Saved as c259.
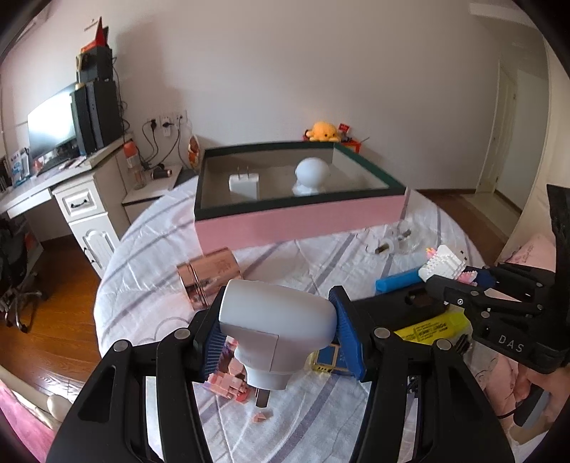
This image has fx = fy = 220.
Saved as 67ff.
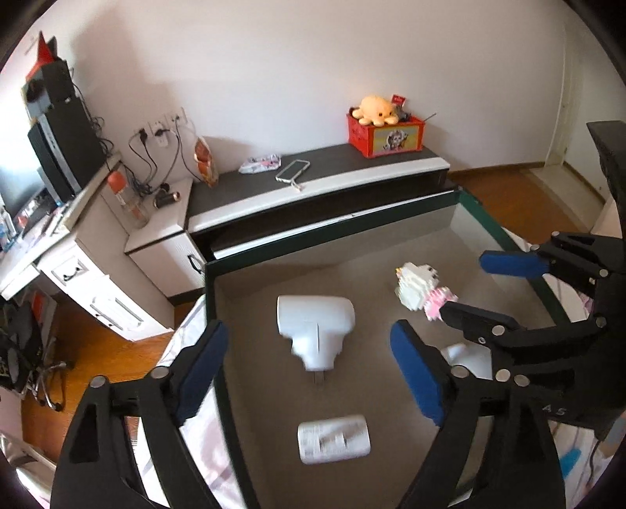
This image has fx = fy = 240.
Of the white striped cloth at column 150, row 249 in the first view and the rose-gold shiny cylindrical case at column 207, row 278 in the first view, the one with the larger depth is the white striped cloth.
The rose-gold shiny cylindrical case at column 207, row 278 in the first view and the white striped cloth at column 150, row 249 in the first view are 0.126 m apart.
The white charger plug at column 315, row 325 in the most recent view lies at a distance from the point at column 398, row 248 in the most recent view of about 0.140 m.
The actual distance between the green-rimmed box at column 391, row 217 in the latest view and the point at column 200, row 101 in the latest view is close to 0.986 m.
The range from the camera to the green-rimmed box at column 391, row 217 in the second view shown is 0.218 m.
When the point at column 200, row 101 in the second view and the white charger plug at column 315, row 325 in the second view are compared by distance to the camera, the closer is the white charger plug at column 315, row 325 in the second view.
